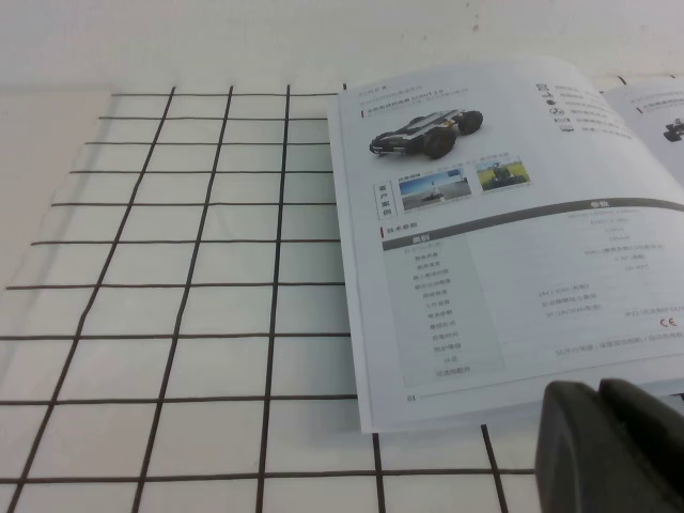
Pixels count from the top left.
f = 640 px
Judging by eye, the spot at 94,230 is 41 centimetres from the camera.
Judging by eye, the spot at 459,184 is 37 centimetres from the camera.
Judging by eye, the spot at 672,114 is 46 centimetres from the camera.
Judging by eye, the spot at 248,25 is 54 centimetres from the camera.
Judging by eye, the spot at 117,280 is 38 centimetres from the camera.
Judging by eye, the spot at 374,498 is 27 centimetres from the camera.
Along the camera's viewing axis, the spot at 313,255 is 39 centimetres out.
